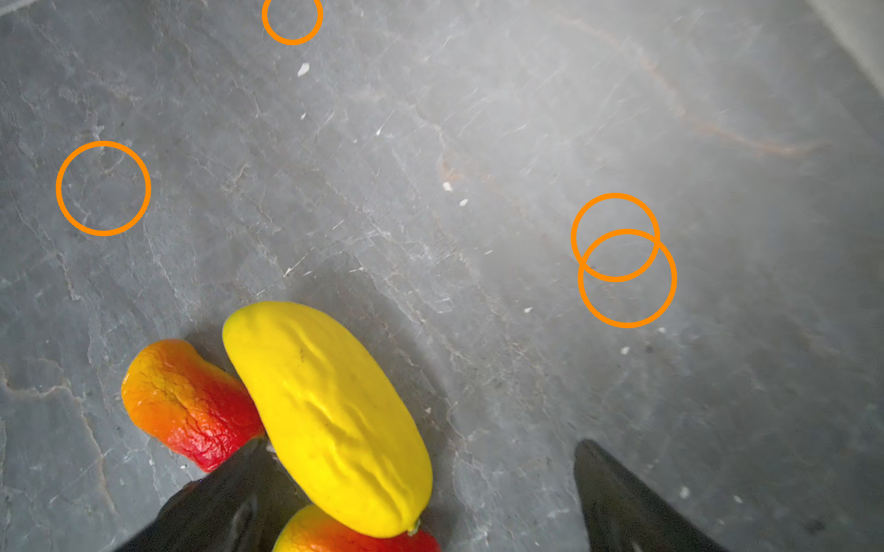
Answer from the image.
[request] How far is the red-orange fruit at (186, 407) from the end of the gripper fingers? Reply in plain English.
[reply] Looks like 13.3 cm.
